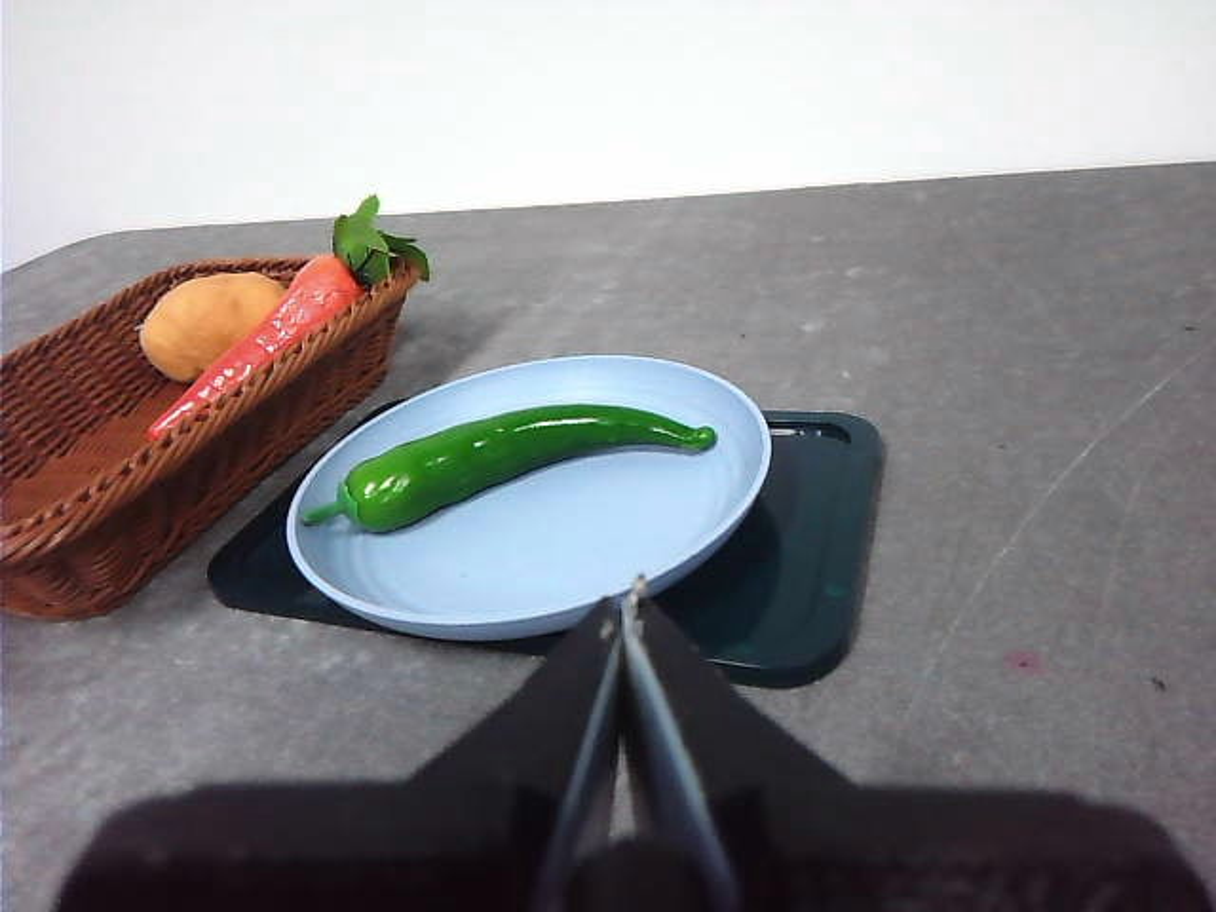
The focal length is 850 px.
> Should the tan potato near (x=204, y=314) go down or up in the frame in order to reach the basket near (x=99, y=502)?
down
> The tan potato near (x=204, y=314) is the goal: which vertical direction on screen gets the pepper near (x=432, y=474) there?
up
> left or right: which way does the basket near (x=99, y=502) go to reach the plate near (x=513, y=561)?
right
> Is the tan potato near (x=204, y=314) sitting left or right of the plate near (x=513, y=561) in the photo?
left
